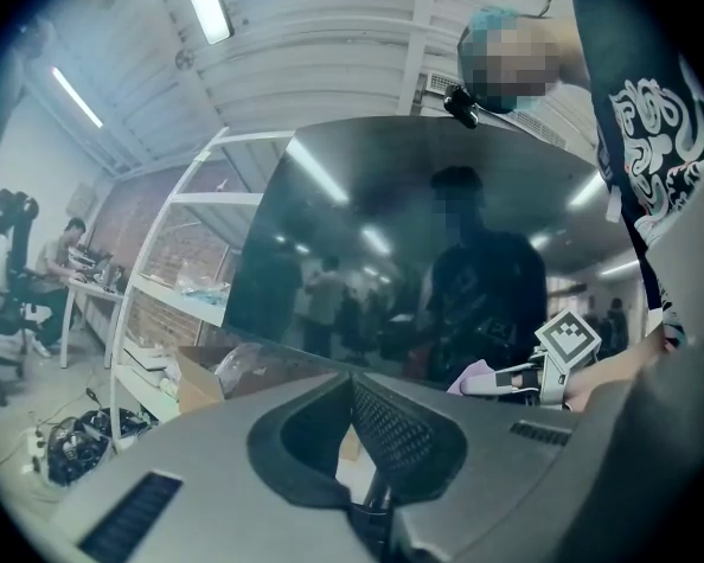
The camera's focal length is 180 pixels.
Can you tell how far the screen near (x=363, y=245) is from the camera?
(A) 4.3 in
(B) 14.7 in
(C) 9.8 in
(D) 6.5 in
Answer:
B
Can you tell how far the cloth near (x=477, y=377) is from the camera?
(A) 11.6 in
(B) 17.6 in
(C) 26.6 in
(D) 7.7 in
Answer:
D
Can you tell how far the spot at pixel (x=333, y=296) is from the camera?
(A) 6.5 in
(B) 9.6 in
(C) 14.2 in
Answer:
C
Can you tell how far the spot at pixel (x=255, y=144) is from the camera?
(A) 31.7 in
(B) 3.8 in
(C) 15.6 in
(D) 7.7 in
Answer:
A
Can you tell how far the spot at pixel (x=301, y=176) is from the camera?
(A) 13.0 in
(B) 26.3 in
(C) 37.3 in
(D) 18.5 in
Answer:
D
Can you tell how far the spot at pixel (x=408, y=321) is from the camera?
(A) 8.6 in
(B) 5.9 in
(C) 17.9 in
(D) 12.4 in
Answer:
D
